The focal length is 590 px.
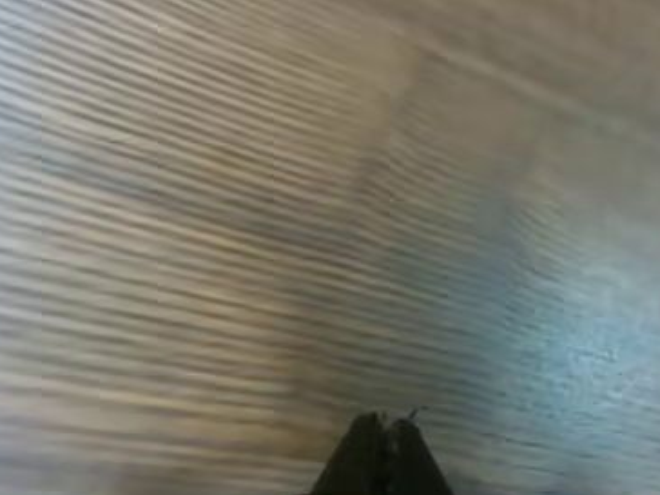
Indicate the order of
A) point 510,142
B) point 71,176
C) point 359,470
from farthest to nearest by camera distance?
1. point 510,142
2. point 71,176
3. point 359,470

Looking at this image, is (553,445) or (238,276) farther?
(553,445)

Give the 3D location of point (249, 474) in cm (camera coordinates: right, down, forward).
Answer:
(-1.7, 4.8, 12.8)

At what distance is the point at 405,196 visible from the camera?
130 mm

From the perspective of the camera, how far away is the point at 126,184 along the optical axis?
11.5 cm

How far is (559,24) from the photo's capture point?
13.6 centimetres

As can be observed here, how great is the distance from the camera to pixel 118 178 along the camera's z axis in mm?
114

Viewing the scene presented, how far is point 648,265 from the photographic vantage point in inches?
5.98

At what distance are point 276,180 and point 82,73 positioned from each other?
0.131 feet

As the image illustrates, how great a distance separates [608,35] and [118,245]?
12.4 cm

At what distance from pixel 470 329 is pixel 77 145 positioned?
0.09 metres

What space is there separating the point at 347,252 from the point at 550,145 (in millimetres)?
58

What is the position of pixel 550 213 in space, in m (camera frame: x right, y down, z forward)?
(0.055, -0.009, 0.141)

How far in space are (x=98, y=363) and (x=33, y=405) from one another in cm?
1.3

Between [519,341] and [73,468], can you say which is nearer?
[73,468]

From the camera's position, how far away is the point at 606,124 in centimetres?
14.3

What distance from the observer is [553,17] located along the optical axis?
13.6 centimetres

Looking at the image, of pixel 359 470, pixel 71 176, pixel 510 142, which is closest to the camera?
pixel 359 470

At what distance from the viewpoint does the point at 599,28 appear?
0.14 m

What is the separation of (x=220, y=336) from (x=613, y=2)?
12.4cm

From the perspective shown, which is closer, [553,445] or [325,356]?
[325,356]

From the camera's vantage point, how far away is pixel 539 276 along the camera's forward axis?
0.468ft

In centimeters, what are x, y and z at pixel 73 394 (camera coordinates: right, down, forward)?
(-4.8, 2.8, 11.6)
